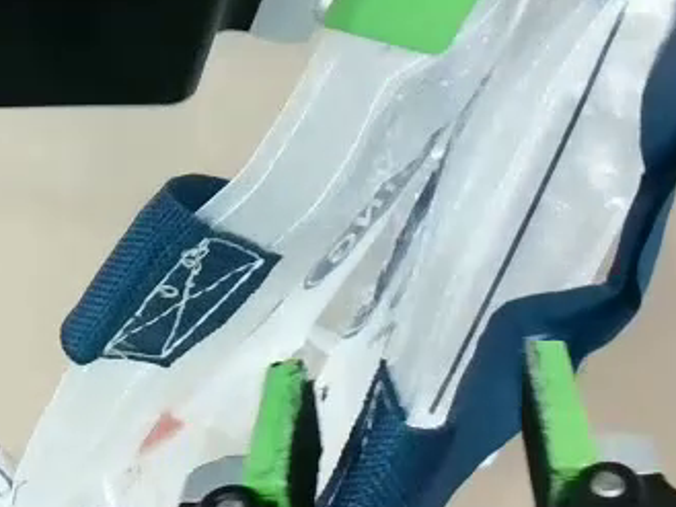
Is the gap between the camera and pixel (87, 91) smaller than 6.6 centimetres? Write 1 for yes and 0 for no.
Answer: 0
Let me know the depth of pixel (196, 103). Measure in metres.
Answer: Looks like 0.439 metres.
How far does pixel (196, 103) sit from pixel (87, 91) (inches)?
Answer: Looks like 13.6 inches.
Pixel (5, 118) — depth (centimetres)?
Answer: Maybe 50.4 centimetres.
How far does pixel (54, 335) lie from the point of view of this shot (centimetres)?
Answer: Estimated at 47.2 centimetres.
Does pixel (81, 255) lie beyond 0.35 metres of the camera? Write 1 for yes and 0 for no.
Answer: 1
